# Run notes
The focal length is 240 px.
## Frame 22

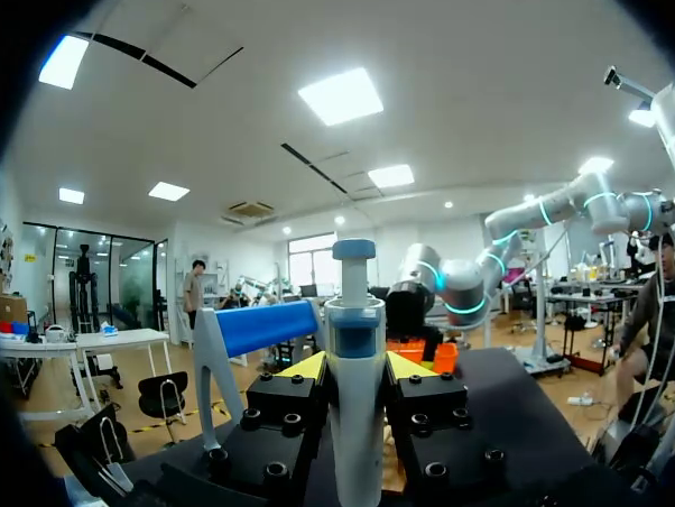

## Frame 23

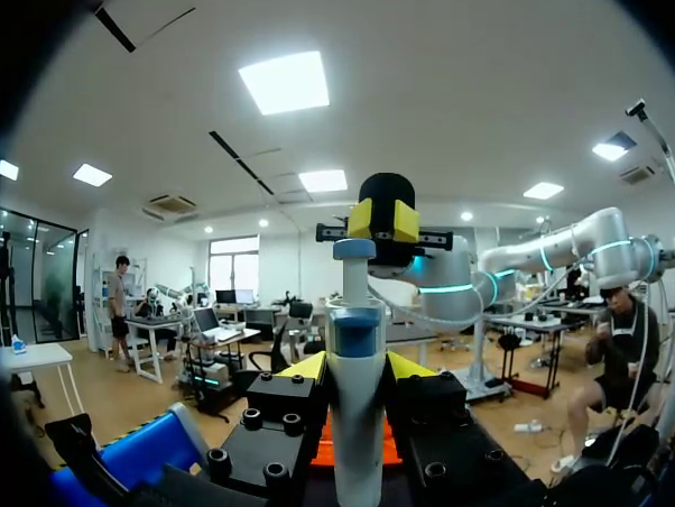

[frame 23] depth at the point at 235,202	3.78 metres.
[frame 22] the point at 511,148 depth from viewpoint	2.33 metres.
